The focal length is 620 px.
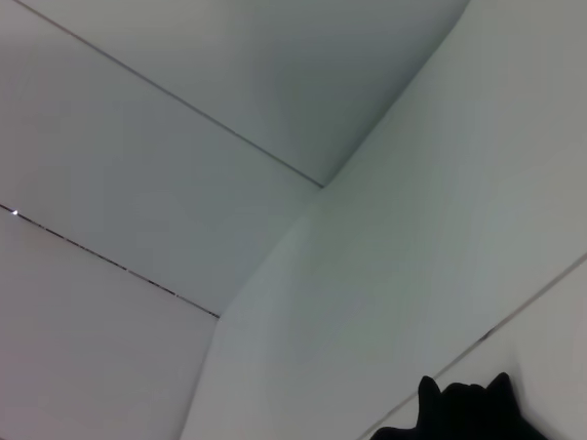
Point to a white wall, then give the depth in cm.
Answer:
[228, 93], 94.8 cm

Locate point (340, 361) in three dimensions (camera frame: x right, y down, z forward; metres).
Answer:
(0.047, 0.144, 0.630)

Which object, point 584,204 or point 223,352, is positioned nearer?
point 584,204

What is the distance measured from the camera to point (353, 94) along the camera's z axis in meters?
0.93

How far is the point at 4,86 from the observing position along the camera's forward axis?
38.38 inches

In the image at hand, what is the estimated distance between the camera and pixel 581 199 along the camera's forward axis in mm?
419

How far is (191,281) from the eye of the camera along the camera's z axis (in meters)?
1.19

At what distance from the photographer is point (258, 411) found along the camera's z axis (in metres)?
0.77

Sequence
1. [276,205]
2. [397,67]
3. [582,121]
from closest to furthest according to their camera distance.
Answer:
[582,121], [397,67], [276,205]

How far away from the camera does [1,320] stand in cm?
101.3

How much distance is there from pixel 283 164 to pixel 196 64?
207mm

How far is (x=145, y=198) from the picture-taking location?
1.07 metres

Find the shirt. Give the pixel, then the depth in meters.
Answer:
[466, 426], 0.375 meters

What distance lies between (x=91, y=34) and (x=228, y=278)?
49.1 cm

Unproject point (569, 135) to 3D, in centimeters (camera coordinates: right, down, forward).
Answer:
(21.0, -6.4, 47.2)

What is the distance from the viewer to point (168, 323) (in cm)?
117.6

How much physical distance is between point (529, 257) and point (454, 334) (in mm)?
82

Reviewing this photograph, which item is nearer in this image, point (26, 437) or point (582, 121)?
point (582, 121)

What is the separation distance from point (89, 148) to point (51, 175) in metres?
0.10
